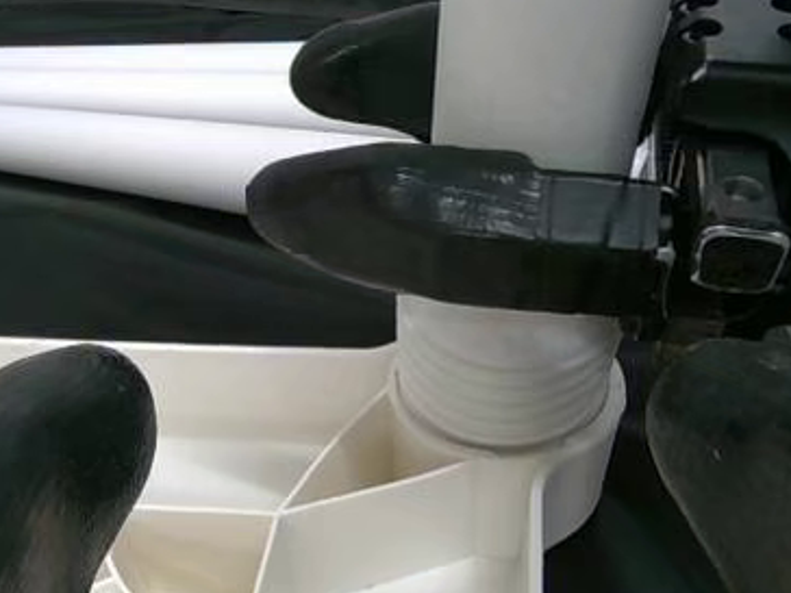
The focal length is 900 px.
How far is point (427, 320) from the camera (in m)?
0.170
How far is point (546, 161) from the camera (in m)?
0.134
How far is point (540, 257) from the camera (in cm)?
12.6
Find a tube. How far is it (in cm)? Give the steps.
Position in the image: (185, 161)
Endpoints: (78, 183), (84, 114)
Span in pixels = √((84 - 78)² + (183 - 114)²) = 69 px
Physical span ≈ 2.7 cm
Depth = focal length · physical span / span in pixels = 900 · 2.7 / 69 = 35.2 cm
